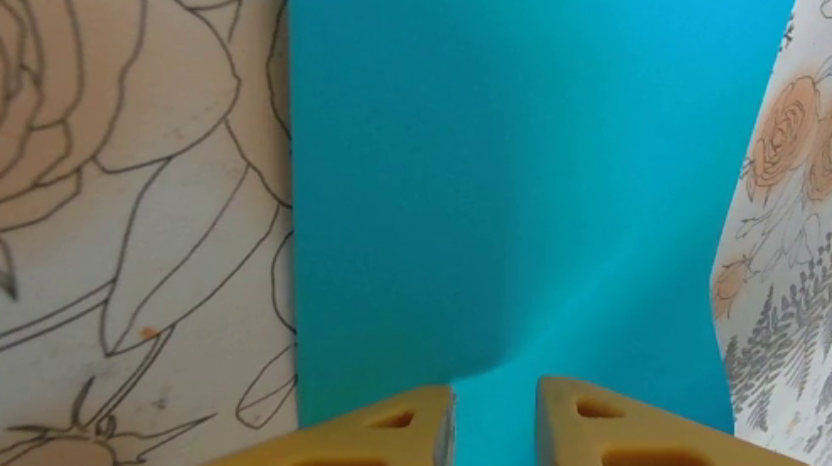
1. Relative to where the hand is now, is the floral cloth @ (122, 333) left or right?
left
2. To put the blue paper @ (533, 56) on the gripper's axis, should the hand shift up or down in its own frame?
up
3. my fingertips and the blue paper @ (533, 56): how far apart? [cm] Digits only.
5
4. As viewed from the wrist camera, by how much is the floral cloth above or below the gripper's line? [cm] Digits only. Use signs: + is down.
-3
